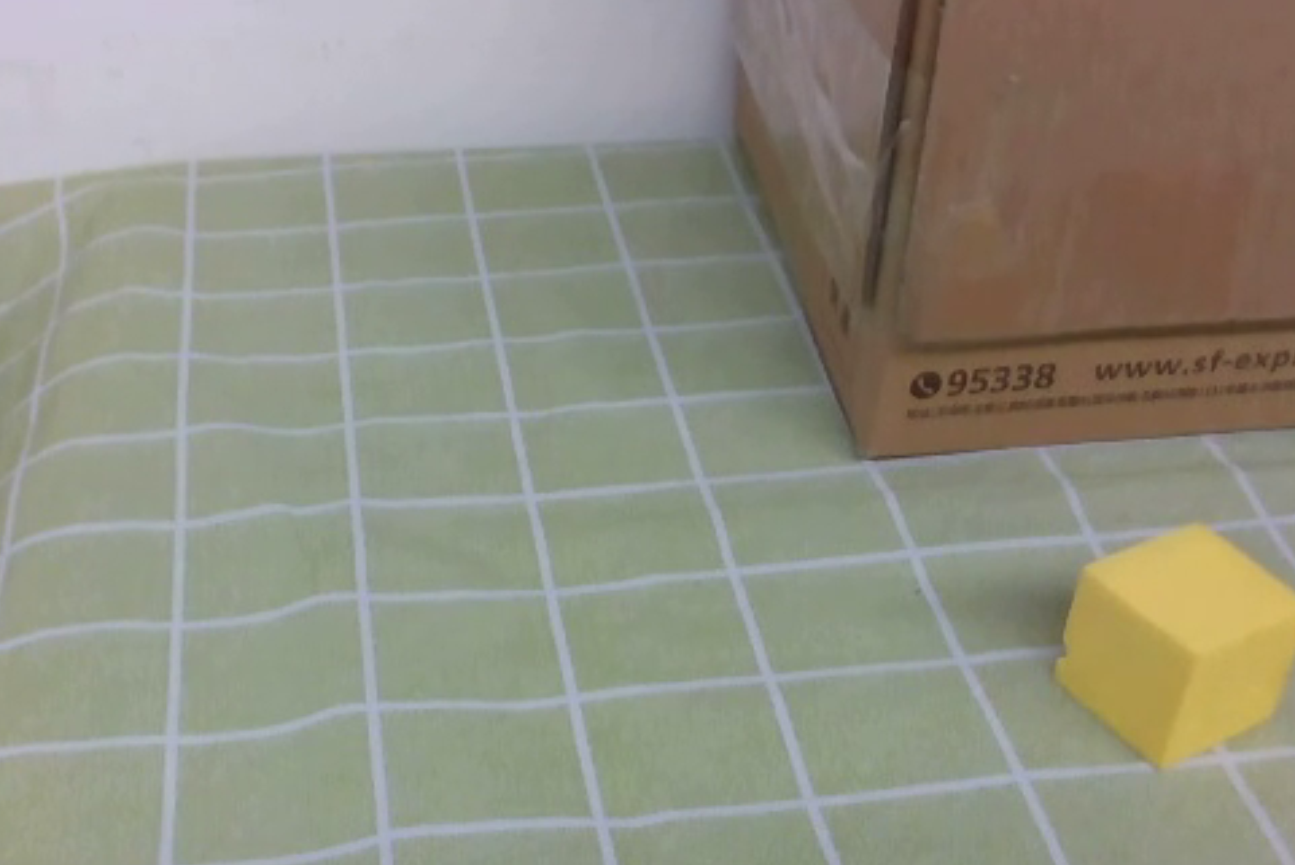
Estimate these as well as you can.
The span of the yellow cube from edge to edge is 55 millimeters.
